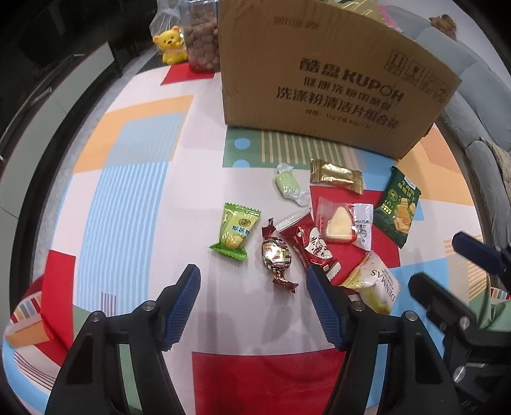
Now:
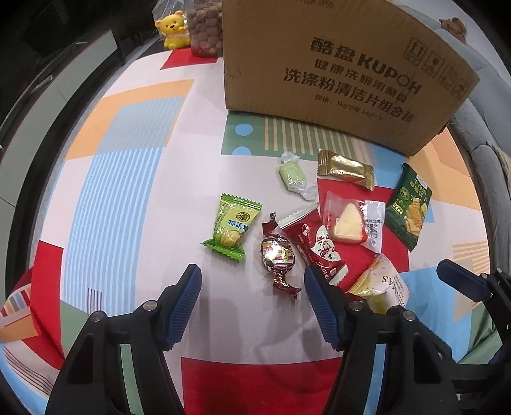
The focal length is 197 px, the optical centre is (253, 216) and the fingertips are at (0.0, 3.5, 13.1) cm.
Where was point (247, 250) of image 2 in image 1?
[249, 252]
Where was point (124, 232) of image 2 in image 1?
[136, 240]
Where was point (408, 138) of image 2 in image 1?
[395, 142]
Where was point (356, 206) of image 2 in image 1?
[346, 209]
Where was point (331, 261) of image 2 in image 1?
[323, 259]
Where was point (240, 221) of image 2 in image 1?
[242, 226]
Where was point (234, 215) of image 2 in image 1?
[237, 221]
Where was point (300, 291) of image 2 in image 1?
[297, 286]
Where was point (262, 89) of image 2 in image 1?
[257, 106]
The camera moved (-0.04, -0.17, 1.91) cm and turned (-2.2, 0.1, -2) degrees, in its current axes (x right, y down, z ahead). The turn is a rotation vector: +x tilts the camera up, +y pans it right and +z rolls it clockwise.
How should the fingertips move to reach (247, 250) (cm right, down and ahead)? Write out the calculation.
In image 1: (249, 252)
Lens distortion: small
Without the rotation = (249, 252) rotated by (2.2, -0.1, 2) degrees = (248, 244)
Disparity in y = 244 − 250 = -6 px, too small to triangulate
Depth ≈ 14.2 cm
Right of the camera = (x − centre x) × depth ÷ focal length = (247 − 253) × 14.2 ÷ 197 = -0.4 cm
Down from the camera = (y − centre y) × depth ÷ focal length = (250 − 216) × 14.2 ÷ 197 = 2.5 cm
Offset = (right, down, depth) − fingertips = (-0.4, 2.5, 14.2) − (0.0, 3.5, 13.1) = (-0.4, -1.0, 1.1) cm
Would the fingertips close on that exact spot? maybe
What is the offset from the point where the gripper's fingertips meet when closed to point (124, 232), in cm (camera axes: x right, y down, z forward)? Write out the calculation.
In image 1: (136, 240)
Lens distortion: too large to triangulate
Depth ≈ 14.2 cm
Right of the camera ≈ -11.1 cm
Down from the camera ≈ 1.4 cm
Offset = (right, down, depth) − fingertips = (-11.1, 1.4, 14.2) − (0.0, 3.5, 13.1) = (-11.1, -2.1, 1.1) cm
Would the fingertips close on that exact spot? no
